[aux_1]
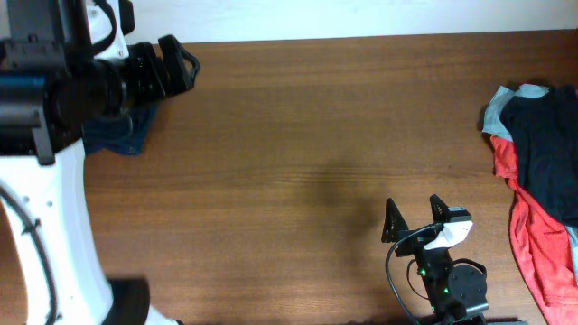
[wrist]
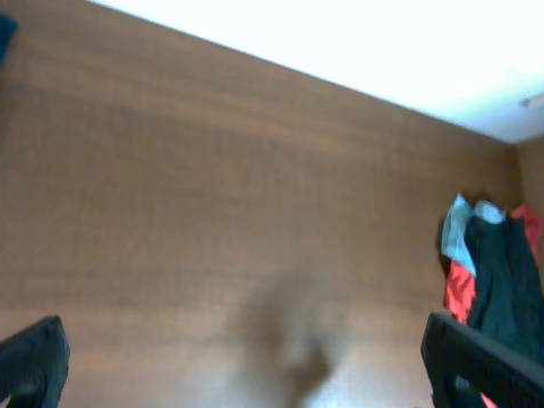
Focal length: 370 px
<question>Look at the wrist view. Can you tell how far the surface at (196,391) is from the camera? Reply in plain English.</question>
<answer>In camera coordinates, the surface at (196,391) has a depth of 486 millimetres.</answer>
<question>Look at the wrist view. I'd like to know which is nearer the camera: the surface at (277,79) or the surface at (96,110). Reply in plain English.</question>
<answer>Of the surface at (277,79) and the surface at (96,110), nearest the camera position is the surface at (96,110).</answer>
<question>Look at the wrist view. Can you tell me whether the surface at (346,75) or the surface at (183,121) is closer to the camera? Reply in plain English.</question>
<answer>Comparing the surface at (346,75) and the surface at (183,121), the smaller distance from the camera belongs to the surface at (183,121).</answer>
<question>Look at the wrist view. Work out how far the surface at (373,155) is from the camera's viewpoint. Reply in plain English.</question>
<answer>The estimated depth of the surface at (373,155) from the camera is 737 millimetres.</answer>
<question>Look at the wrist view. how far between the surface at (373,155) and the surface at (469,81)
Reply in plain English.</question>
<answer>From the surface at (373,155) to the surface at (469,81) it is 223 millimetres.</answer>
